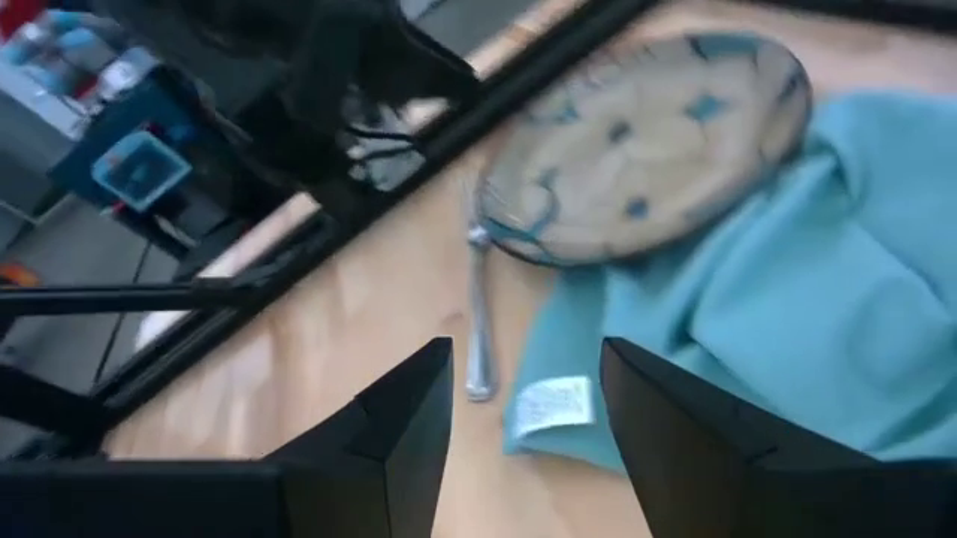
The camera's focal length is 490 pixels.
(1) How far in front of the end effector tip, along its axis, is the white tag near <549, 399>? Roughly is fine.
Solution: about 94 mm
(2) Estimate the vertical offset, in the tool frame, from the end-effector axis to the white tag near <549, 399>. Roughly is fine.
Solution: 78 mm down
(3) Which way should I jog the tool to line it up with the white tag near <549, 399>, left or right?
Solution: right
